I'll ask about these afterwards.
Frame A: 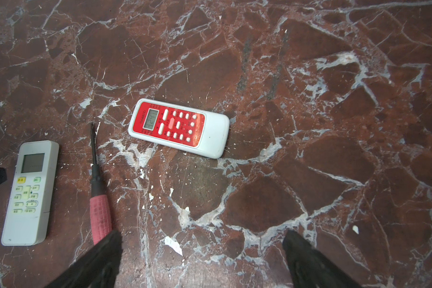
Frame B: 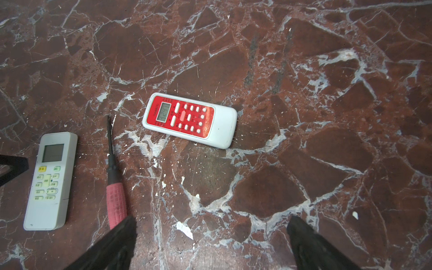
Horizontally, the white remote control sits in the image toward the left.
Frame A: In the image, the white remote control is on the left.
